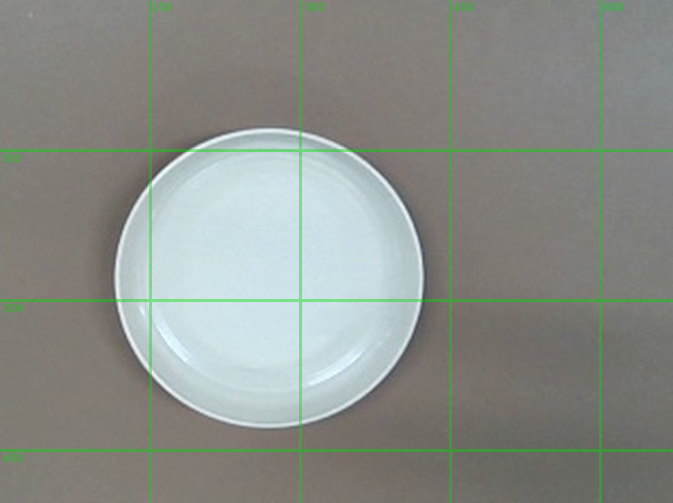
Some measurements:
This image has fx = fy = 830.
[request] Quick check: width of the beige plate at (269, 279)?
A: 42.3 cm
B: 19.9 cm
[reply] B
